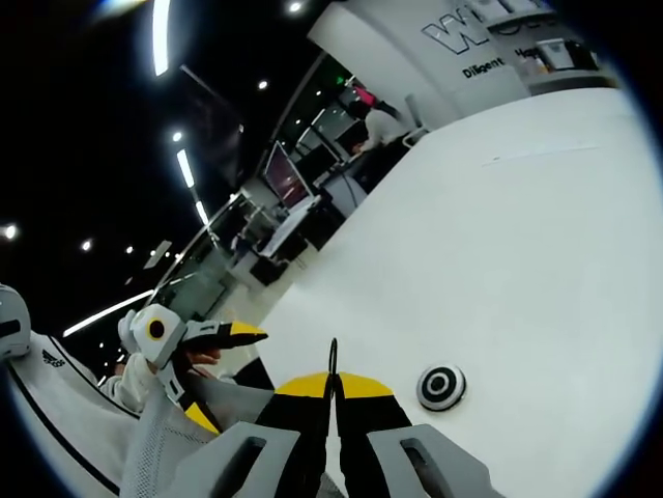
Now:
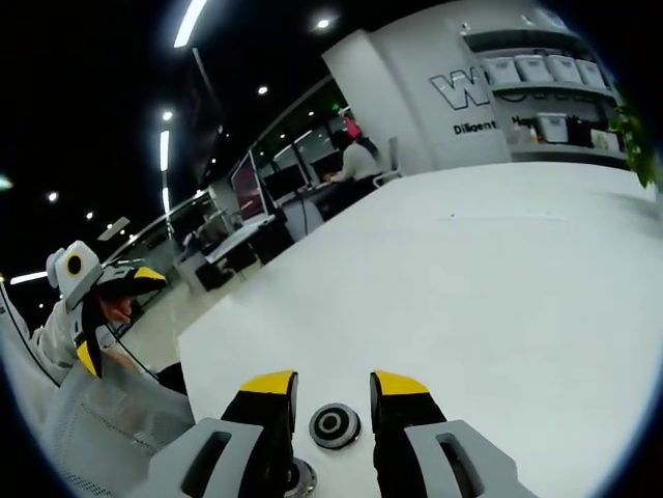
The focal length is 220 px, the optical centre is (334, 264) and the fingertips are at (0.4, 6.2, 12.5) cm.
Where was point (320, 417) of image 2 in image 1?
[428, 378]
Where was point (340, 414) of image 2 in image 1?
[447, 373]
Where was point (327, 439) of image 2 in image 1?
[436, 401]
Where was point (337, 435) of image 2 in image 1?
[445, 396]
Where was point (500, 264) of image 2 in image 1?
[553, 199]
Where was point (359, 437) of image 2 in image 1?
[465, 395]
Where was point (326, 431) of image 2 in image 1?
[435, 392]
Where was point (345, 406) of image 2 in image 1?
[451, 365]
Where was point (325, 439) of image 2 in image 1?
[434, 401]
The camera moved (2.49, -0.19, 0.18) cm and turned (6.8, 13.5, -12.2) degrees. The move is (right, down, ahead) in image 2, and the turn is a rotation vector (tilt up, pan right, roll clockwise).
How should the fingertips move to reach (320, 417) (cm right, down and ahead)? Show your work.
Same point in image 1: (428, 378)
Lens distortion: too large to triangulate
Estimated depth ≈ 15.1 cm
Right of the camera ≈ -1.1 cm
Down from the camera ≈ 12.8 cm
From the fingertips = (right, down, depth) - fingertips = (-1.1, 12.8, 15.1) - (0.4, 6.2, 12.5) = (-1.5, 6.6, 2.6) cm
Would the fingertips close on that exact spot? no
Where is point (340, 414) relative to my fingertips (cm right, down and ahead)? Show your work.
Same point in image 1: (447, 373)
Lens distortion: too large to triangulate
Estimated depth ≈ 14.8 cm
Right of the camera ≈ 0.5 cm
Down from the camera ≈ 12.1 cm
From the fingertips = (right, down, depth) - fingertips = (0.5, 12.1, 14.8) - (0.4, 6.2, 12.5) = (0.1, 5.9, 2.3) cm
Would the fingertips close on that exact spot? no
